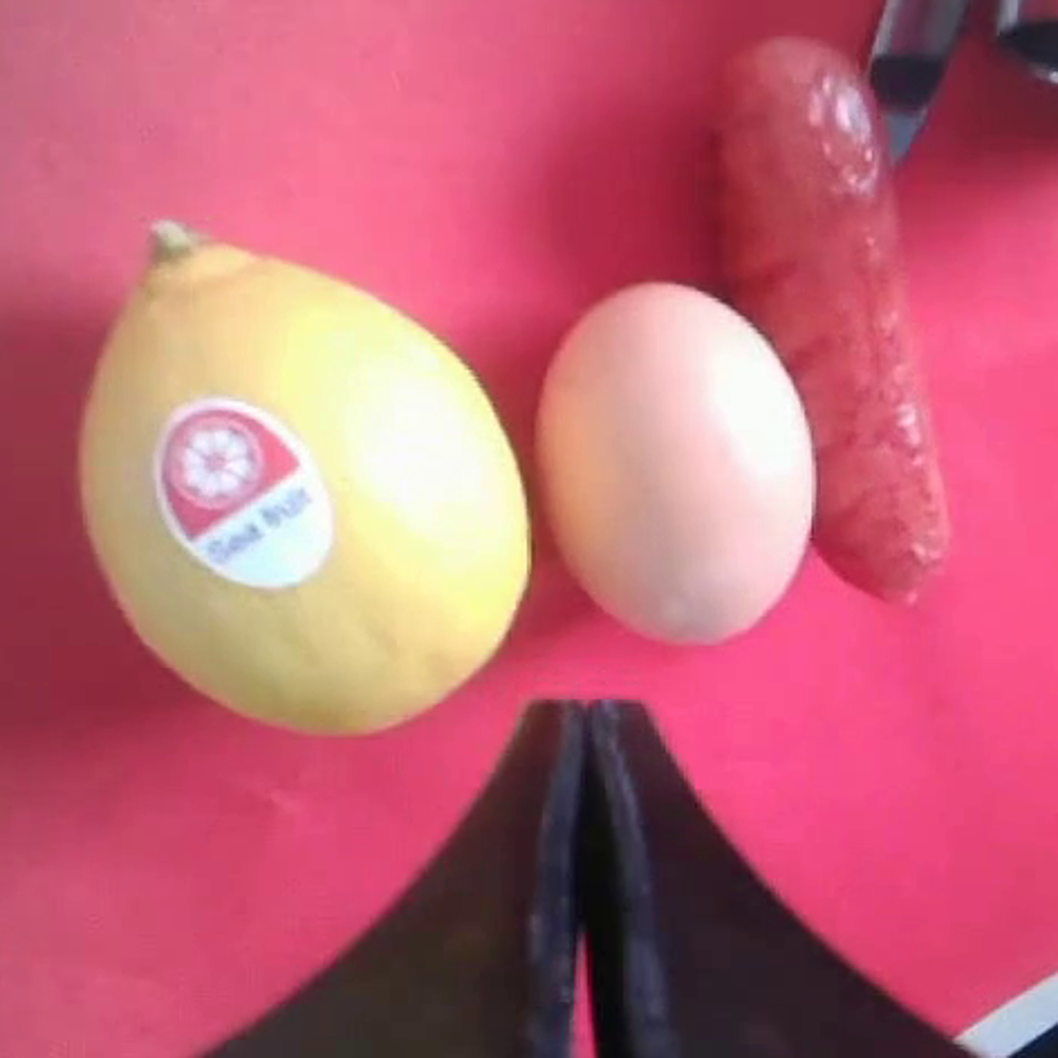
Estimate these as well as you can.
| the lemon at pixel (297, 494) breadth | 6 cm |
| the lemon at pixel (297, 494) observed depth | 12 cm |
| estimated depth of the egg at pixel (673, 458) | 15 cm |
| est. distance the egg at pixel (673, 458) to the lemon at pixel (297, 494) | 5 cm |
